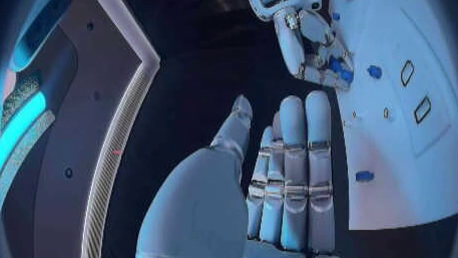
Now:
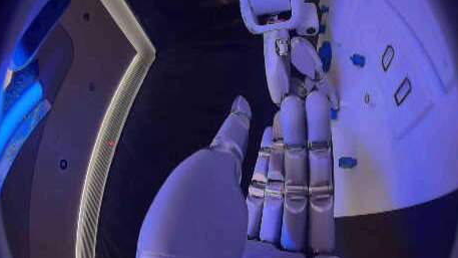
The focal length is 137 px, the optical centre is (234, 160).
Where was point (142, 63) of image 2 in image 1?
[147, 72]
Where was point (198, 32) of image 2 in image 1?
[203, 40]
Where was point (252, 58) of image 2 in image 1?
[257, 65]
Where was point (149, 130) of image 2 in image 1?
[155, 139]
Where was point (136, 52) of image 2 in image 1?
[141, 61]
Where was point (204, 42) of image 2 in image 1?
[209, 50]
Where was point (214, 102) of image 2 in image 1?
[221, 111]
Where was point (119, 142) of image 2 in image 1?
[125, 151]
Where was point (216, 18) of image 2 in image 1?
[220, 26]
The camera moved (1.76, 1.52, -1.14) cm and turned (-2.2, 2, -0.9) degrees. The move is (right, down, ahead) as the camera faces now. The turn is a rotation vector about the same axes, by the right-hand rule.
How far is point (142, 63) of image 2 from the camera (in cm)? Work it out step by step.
Match in image 1: (147, 72)
Lens distortion: too large to triangulate
Depth by eye ~ 122.1 cm
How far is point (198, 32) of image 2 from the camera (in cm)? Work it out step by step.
Match in image 1: (203, 40)
Lens distortion: too large to triangulate
Depth by eye ~ 113.8 cm
